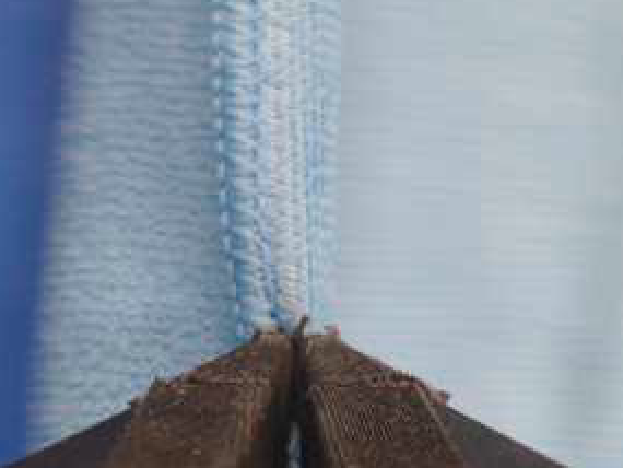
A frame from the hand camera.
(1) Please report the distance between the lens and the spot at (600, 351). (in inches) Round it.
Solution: 8 in or so.
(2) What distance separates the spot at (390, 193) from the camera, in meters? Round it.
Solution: Roughly 0.20 m from the viewpoint.
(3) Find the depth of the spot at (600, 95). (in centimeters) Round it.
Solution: Maybe 20 cm.
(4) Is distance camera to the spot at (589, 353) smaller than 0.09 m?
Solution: Nope.
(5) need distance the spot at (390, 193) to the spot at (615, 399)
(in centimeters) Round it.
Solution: About 4 cm, straight-line.
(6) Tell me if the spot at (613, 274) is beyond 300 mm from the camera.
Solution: Nope.
